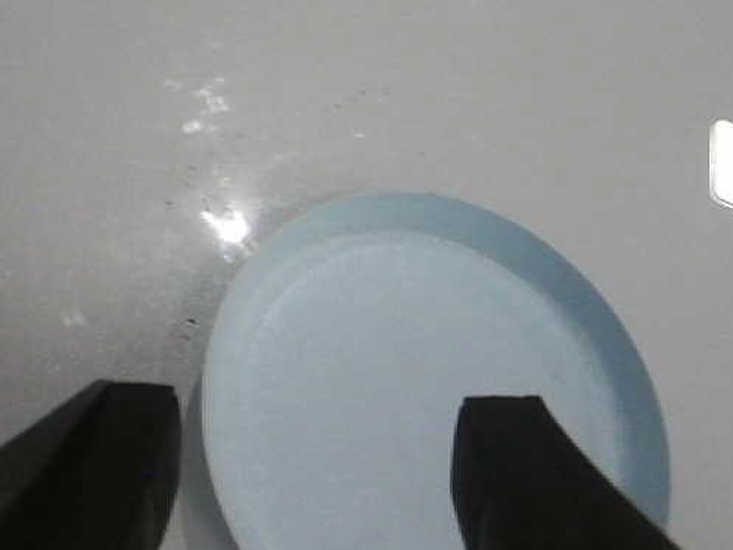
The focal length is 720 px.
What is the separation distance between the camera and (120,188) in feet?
0.98

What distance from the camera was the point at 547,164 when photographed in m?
0.38

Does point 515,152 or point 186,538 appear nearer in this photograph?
point 186,538

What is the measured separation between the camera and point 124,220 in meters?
0.29

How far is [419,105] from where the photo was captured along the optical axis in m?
0.37

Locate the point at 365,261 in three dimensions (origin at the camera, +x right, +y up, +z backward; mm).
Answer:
(-1, 6, -316)

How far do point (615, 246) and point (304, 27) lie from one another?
0.19 m

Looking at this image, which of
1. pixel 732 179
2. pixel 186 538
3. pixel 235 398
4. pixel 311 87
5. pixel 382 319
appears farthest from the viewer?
pixel 732 179

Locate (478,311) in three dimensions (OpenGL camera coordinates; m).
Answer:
(0.049, -0.016, -0.323)

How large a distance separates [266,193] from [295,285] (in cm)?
4.6

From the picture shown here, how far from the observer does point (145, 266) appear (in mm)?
285

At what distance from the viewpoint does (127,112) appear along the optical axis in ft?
1.03

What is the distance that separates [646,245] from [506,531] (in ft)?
1.03

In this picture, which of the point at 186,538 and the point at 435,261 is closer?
the point at 186,538

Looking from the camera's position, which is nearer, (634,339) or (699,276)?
(634,339)

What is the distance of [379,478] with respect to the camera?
275 mm

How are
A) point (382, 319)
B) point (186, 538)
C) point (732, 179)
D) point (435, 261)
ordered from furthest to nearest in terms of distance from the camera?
point (732, 179), point (435, 261), point (382, 319), point (186, 538)

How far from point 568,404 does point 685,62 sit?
0.25 metres

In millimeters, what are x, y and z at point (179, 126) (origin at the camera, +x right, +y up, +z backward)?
(-84, 67, -320)

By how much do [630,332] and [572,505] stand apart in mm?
272

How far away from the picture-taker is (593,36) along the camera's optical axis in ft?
1.42

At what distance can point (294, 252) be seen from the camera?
30.1cm

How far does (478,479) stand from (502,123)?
30.6cm
